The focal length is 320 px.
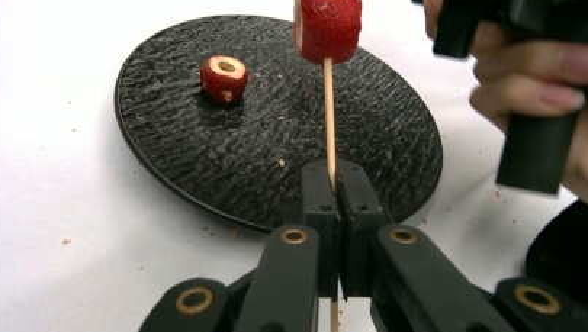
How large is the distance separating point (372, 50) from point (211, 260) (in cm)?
27.7

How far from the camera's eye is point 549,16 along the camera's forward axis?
139mm

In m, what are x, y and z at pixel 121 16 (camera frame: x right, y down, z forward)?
(-0.141, -0.122, 0.258)

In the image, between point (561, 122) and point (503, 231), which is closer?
point (561, 122)

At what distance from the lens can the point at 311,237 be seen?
0.231 feet

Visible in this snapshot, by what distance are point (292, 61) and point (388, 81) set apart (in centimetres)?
7.9

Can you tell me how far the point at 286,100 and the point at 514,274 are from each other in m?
0.179

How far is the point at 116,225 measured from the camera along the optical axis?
5.76 inches

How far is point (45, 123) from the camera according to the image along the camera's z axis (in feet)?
0.569

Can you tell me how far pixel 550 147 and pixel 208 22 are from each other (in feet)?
0.769

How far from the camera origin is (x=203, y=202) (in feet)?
0.454

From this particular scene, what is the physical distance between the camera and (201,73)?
19.5 cm

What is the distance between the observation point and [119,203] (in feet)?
0.504

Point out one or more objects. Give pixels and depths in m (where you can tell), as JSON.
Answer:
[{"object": "round black textured plate", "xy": [208, 139], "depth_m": 0.177}, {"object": "thin wooden skewer", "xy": [327, 118]}]

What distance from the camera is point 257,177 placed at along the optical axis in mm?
168

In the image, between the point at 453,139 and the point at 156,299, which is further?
the point at 453,139

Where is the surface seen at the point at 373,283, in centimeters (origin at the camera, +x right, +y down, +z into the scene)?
(1.9, 2.8, 7.4)
